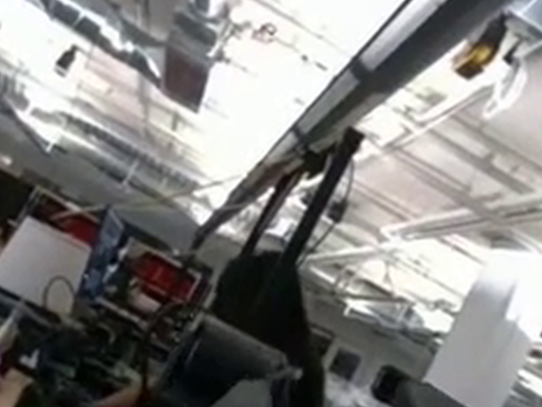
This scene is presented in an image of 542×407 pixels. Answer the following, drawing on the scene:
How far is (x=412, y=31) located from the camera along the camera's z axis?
2.281m

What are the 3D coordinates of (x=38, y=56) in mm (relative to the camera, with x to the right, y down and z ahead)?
(-1707, -1060, 5678)

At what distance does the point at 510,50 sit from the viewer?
349.4 centimetres

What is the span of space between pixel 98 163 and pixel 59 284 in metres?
3.730

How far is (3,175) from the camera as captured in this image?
18.755 feet

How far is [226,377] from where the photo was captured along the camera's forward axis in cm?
46.4

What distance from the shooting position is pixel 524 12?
250.6 centimetres

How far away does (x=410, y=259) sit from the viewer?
5870 mm

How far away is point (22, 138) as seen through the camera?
5750 millimetres

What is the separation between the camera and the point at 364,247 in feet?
19.015

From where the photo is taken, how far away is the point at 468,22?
6.887 ft

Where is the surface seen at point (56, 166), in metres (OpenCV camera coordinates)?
(-1.621, -0.270, 5.779)

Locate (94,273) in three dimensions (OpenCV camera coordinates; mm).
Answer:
(-527, 211, 2240)
